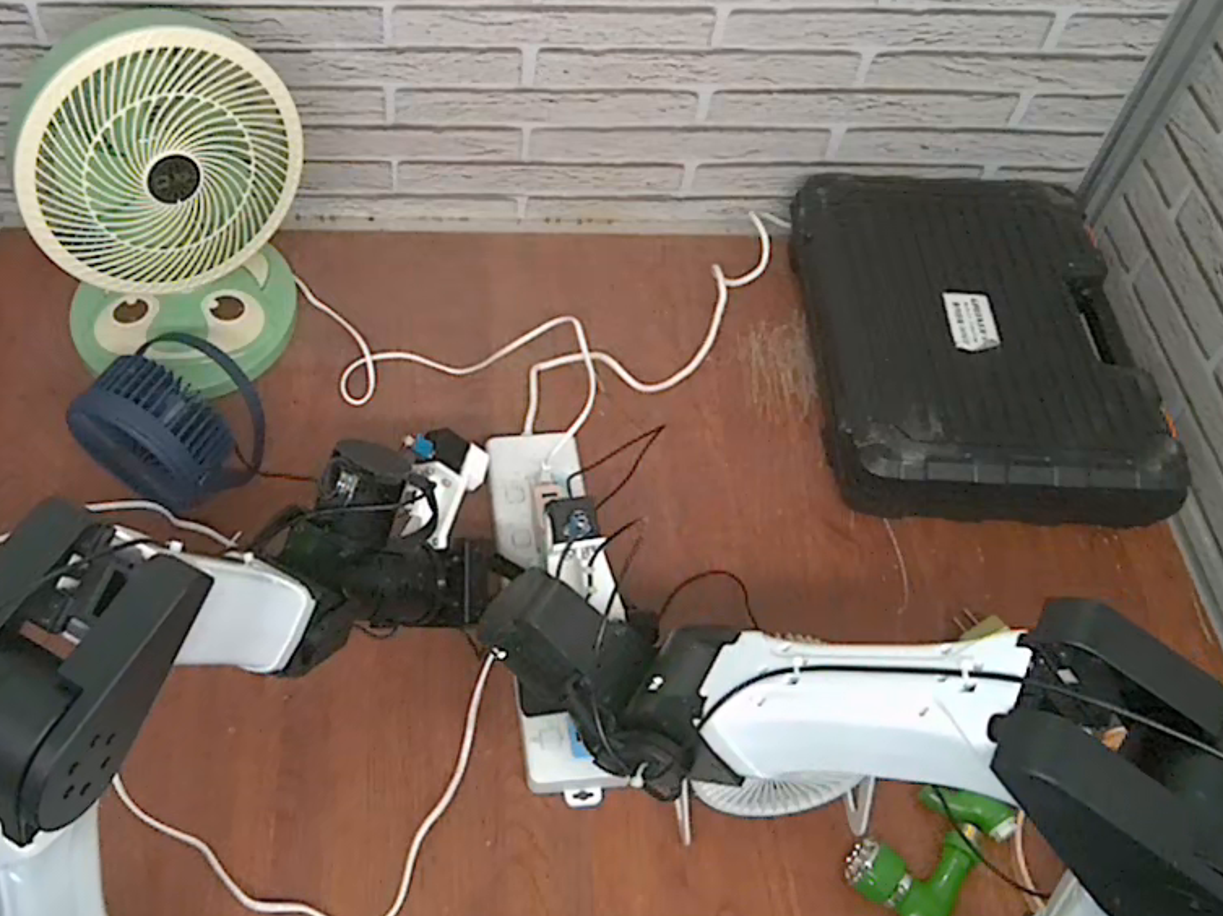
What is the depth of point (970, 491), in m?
0.966
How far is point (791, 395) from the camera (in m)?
1.097
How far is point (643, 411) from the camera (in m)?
1.084
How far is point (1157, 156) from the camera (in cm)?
113.9
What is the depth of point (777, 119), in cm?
116.5
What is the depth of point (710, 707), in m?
0.613
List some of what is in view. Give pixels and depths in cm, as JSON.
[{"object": "black tool case", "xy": [975, 359], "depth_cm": 104.3}, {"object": "navy blue small fan", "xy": [150, 434], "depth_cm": 92.3}]
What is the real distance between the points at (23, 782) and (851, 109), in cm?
96.8
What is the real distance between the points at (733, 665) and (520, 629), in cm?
12.3
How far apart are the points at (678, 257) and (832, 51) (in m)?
0.250
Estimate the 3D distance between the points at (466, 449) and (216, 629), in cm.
32.0
